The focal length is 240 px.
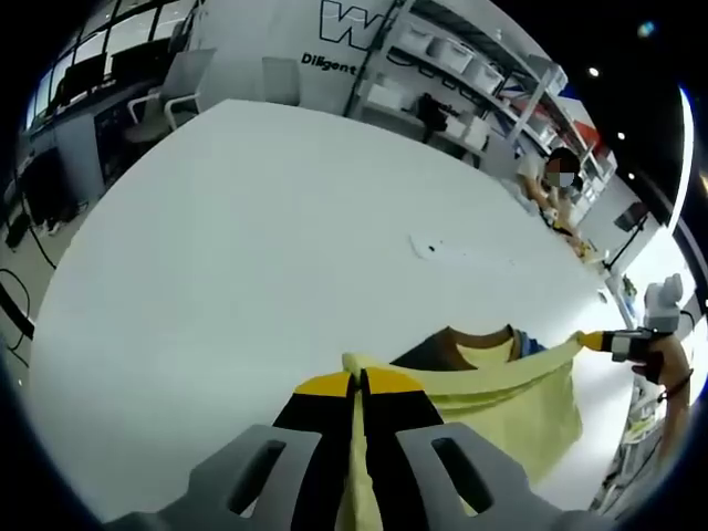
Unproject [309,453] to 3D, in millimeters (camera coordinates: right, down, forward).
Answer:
(-14, 52, 49)

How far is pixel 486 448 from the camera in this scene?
0.146 ft

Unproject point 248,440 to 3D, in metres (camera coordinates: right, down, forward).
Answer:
(-0.033, 0.052, 0.049)

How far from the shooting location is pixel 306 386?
0.286ft

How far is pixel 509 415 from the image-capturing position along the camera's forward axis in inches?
6.85

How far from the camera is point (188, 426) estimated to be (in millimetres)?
114

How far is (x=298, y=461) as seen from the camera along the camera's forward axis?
0.04m

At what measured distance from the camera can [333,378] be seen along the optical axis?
0.312 ft

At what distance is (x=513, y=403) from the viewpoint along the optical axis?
0.606ft

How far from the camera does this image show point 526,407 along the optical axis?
0.597ft

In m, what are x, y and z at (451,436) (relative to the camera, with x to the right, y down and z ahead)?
(0.028, 0.052, 0.053)

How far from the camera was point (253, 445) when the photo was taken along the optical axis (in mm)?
48
